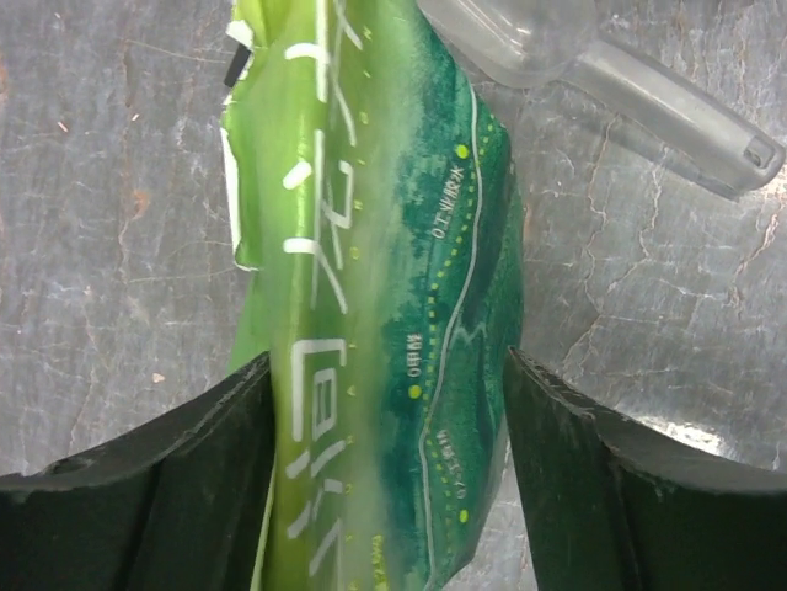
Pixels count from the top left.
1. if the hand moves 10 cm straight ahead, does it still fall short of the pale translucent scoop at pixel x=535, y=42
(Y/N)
Y
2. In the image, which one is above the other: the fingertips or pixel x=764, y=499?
In the image, the fingertips are above pixel x=764, y=499.
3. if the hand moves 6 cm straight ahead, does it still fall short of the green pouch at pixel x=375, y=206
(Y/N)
N
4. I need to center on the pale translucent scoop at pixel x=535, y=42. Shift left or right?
Right, as far as I can tell.
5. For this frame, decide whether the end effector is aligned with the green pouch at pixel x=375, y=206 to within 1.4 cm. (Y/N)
N
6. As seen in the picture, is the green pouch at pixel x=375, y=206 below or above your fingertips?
In the picture, the green pouch at pixel x=375, y=206 is above the fingertips.
